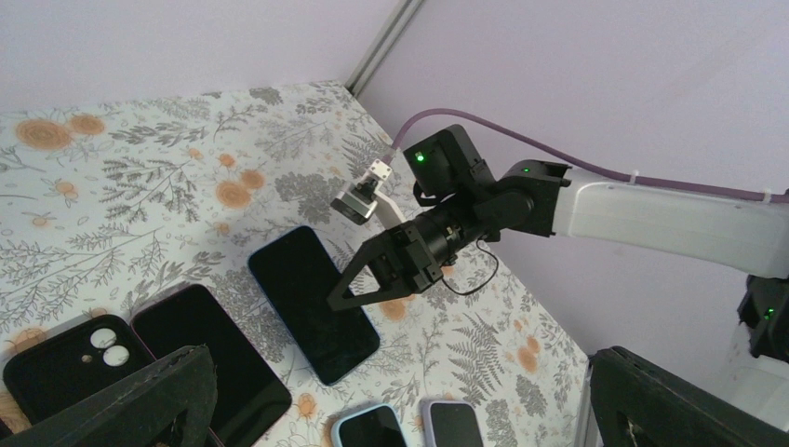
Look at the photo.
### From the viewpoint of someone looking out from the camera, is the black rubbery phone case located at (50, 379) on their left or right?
Left.

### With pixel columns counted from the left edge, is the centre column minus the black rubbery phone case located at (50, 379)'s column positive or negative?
Positive.

